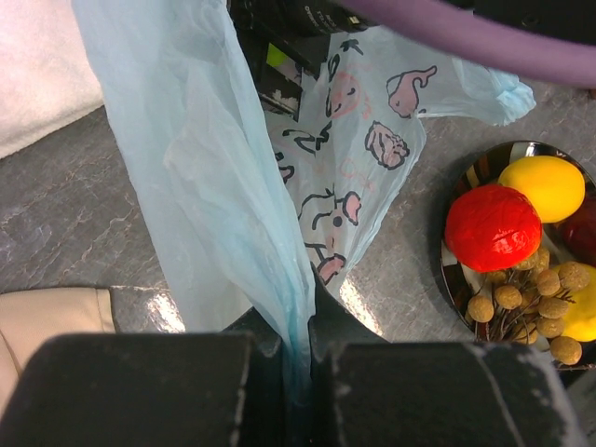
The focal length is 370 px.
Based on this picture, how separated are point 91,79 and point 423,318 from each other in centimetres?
36.9

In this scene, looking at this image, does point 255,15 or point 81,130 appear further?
point 81,130

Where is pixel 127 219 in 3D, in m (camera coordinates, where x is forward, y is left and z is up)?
(0.313, 0.152, 0.005)

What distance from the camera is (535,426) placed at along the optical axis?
3.0 centimetres

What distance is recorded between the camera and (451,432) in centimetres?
3.0

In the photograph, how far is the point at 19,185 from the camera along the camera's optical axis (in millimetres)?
295

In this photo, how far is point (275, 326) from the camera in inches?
3.41

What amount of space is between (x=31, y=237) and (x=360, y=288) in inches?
11.51

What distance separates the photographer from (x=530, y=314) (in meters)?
0.34

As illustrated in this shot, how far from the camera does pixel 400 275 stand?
0.37 m

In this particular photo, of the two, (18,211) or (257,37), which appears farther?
(18,211)

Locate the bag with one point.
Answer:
(223,177)

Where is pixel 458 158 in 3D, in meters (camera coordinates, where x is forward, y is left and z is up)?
(0.392, -0.168, 0.071)

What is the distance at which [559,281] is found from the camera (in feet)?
1.03

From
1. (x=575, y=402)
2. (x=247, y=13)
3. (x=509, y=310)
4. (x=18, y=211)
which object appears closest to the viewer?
(x=247, y=13)

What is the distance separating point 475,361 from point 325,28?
214 mm

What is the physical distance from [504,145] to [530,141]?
34 mm

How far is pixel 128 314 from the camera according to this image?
12.25 inches

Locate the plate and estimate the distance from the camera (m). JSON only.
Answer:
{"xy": [450, 284], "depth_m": 0.355}
